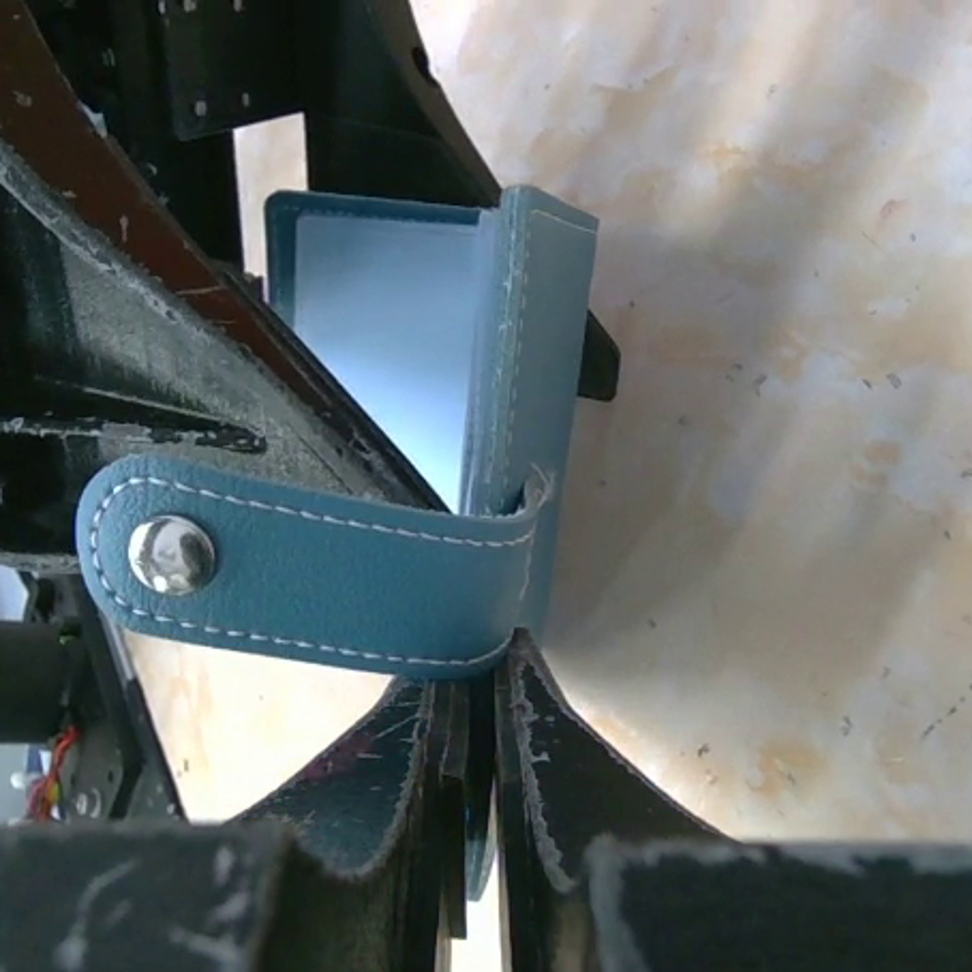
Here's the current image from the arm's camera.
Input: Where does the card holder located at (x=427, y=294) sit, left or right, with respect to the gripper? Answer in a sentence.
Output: Relative to the end effector, the card holder located at (x=427, y=294) falls on the left.
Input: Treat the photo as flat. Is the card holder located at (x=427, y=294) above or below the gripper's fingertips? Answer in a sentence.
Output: In the photo, the card holder located at (x=427, y=294) is above the gripper's fingertips.
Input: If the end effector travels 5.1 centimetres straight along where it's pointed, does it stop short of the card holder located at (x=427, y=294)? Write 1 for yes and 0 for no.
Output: 1
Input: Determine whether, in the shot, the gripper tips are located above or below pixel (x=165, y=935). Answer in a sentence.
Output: The gripper tips appear above pixel (x=165, y=935) in the shot.
